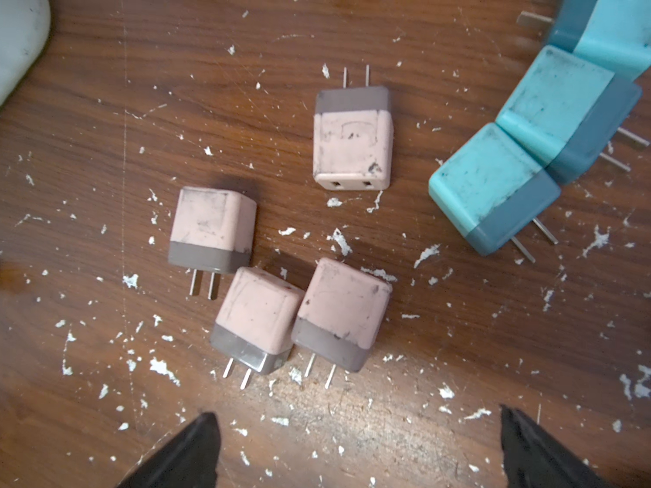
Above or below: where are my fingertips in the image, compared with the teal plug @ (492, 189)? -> The fingertips appear below the teal plug @ (492, 189) in the image.
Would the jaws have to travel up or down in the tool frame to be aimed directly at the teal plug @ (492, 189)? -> Go up.
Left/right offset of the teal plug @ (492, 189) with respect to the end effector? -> Approximately 66 millimetres right.
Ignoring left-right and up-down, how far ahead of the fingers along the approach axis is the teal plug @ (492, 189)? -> Roughly 74 millimetres ahead of the tips.
